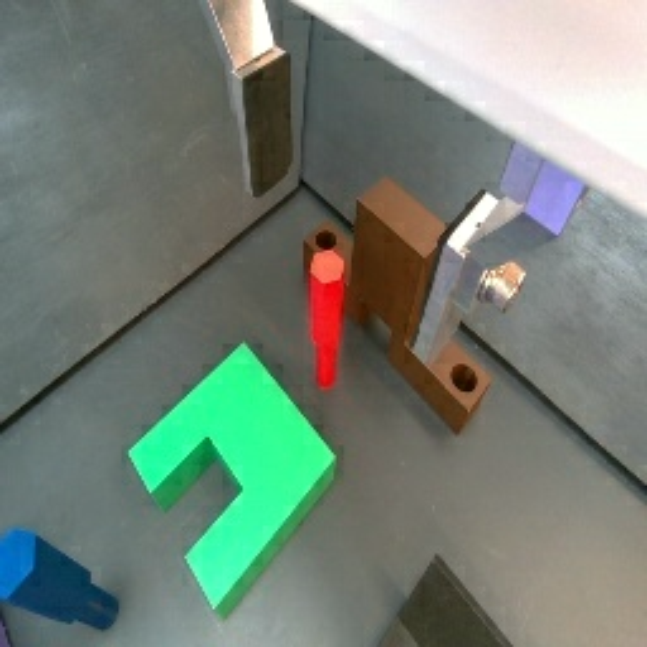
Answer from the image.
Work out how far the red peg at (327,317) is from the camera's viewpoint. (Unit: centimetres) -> approximately 26.3 centimetres
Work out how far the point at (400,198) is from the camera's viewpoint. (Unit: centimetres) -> approximately 27.7 centimetres
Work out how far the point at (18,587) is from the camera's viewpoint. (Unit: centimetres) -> approximately 16.5 centimetres
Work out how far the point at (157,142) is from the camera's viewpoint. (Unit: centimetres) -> approximately 34.9 centimetres
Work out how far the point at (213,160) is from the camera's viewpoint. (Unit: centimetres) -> approximately 37.8 centimetres
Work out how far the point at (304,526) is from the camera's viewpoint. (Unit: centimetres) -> approximately 27.3 centimetres
